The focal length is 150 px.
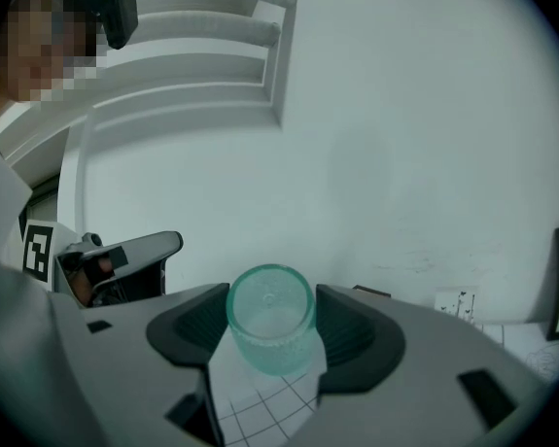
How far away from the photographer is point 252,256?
1.734ft

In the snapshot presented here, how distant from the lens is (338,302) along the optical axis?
0.236 ft

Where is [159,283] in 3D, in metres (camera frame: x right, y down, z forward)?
(-0.133, 0.070, 0.131)

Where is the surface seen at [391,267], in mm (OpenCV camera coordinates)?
(341, 138, 384)

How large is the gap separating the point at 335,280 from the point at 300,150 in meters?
0.60

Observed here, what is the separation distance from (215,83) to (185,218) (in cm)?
71.6

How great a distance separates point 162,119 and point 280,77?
0.57m

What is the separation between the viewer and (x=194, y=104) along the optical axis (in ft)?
1.58

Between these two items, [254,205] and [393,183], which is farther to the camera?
[254,205]

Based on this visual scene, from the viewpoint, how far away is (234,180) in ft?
1.74

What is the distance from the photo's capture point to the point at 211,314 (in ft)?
0.24

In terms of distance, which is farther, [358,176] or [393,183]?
[358,176]

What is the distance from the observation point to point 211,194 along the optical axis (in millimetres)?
488

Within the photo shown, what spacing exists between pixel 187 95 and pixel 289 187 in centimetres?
65.9

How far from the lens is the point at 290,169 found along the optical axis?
65.0cm

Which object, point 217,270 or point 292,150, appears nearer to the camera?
point 217,270

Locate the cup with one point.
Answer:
[271, 331]

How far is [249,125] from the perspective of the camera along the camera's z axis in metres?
0.59
